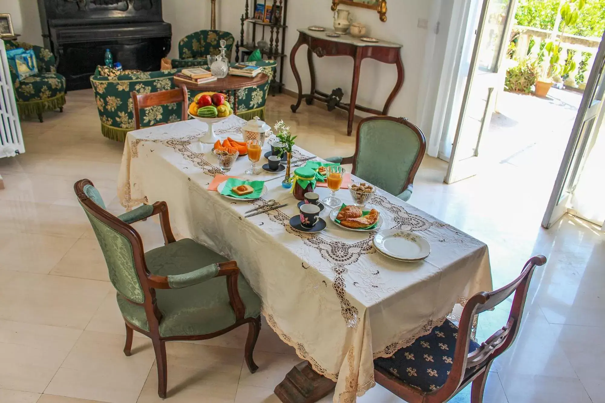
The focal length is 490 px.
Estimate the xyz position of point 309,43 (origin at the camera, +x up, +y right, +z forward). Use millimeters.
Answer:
(1700, 80, 5305)

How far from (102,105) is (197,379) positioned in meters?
2.87

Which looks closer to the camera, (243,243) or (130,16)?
(243,243)

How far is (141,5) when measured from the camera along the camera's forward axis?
6.14m

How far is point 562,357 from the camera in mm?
2496

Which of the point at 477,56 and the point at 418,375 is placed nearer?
the point at 418,375

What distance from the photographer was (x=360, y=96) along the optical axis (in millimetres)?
5590

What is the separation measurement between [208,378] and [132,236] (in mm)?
880

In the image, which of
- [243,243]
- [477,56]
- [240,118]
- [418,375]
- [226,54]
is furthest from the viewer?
[226,54]

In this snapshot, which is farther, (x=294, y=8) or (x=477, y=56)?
(x=294, y=8)

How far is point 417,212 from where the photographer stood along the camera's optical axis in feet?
7.22

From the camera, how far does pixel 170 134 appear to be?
2.87 m

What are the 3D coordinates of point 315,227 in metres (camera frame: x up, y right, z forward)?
(-0.10, 0.05, 1.99)

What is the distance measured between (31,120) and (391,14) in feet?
12.3

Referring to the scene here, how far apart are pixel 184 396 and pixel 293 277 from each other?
2.55 feet

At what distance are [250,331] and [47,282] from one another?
51.9 inches

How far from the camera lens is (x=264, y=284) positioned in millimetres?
2014

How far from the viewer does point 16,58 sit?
15.6 feet

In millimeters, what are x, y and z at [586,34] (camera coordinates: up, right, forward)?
(2487, 4232, 7336)

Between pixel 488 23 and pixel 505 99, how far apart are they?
3.63 meters

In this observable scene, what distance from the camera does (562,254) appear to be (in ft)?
11.0

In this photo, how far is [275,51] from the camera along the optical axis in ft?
20.4

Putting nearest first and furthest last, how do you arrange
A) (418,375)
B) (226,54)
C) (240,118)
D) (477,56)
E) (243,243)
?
(418,375) < (243,243) < (240,118) < (477,56) < (226,54)
